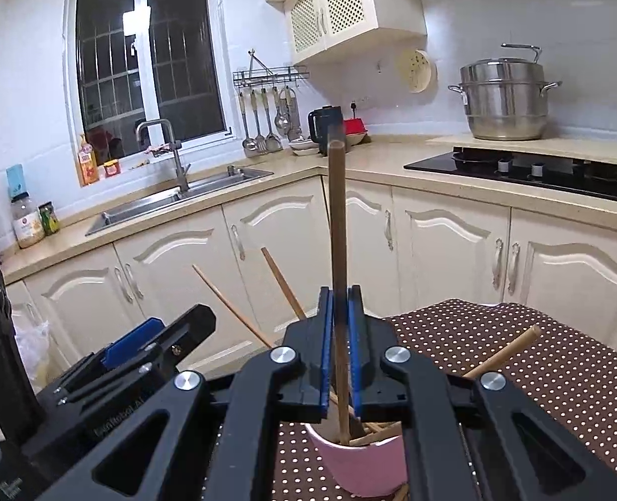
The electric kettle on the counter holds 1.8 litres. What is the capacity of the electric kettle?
1.8 litres

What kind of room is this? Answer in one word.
Kitchen

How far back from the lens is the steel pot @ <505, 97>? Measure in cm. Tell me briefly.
The range from the camera to the steel pot @ <505, 97> is 66.0 cm.

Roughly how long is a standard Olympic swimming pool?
An Olympic swimming pool is 50 metres long.

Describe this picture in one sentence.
A black gripper holds an upright wooden stick above a pink container of sticks on a polka-dot cloth, with cream cabinets, a sink and a stove behind.

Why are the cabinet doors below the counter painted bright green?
They aren't green; the cabinet doors are cream.

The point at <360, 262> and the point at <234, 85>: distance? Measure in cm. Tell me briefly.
The distance from the point at <360, 262> to the point at <234, 85> is 117.3 cm.

